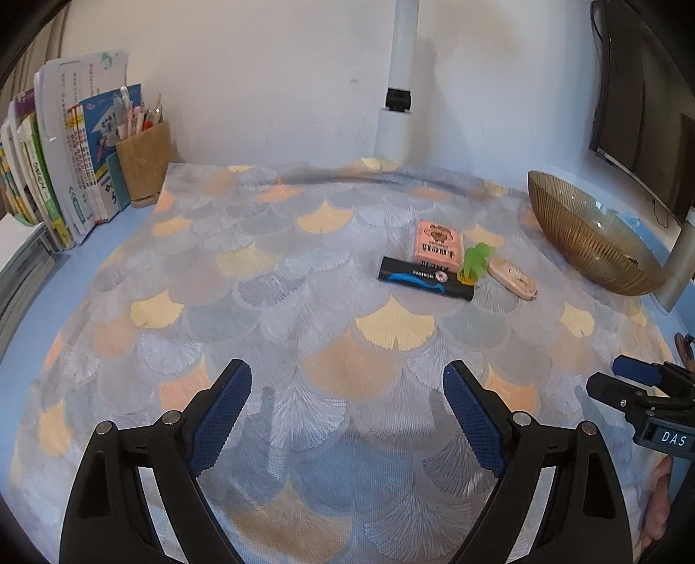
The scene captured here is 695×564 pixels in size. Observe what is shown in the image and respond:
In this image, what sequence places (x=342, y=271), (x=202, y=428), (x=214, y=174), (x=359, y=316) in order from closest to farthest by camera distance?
1. (x=202, y=428)
2. (x=359, y=316)
3. (x=342, y=271)
4. (x=214, y=174)

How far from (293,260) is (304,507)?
7.25 inches

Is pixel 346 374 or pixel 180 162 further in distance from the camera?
pixel 180 162

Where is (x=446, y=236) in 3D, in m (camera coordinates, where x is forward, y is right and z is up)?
(0.228, 0.094, 0.049)

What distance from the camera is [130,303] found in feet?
0.576

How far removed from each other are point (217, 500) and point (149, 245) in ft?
0.869

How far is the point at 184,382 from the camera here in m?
0.135

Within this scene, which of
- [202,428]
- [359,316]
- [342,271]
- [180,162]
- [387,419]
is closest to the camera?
[202,428]

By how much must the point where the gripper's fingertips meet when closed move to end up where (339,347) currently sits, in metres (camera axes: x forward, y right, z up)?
(0.033, -0.003, -0.001)

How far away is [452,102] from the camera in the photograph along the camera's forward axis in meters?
0.312

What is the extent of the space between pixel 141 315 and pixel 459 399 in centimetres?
22.1

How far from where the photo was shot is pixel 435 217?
26.9 centimetres

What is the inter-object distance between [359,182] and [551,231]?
24.5 cm

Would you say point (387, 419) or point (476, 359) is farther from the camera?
point (476, 359)

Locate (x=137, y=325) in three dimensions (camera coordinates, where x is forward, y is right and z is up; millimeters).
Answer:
(160, -160, -28)

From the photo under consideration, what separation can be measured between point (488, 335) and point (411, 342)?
63 millimetres

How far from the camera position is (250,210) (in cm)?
28.6

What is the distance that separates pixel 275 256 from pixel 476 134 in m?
0.378

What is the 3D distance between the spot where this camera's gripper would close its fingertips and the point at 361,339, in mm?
41

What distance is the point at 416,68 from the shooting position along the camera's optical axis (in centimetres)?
28.0

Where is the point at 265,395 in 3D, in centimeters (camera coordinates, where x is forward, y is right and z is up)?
(13.7, -4.4, -5.9)

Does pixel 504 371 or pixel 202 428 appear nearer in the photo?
pixel 202 428

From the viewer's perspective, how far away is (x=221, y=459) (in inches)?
4.19

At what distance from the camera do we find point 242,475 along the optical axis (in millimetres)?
102

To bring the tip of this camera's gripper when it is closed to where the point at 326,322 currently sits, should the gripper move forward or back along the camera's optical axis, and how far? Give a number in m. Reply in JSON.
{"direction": "forward", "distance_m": 0.048}

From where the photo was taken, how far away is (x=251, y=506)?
90mm

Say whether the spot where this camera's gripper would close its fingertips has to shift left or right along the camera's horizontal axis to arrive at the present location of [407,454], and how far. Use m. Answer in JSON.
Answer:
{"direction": "right", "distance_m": 0.033}
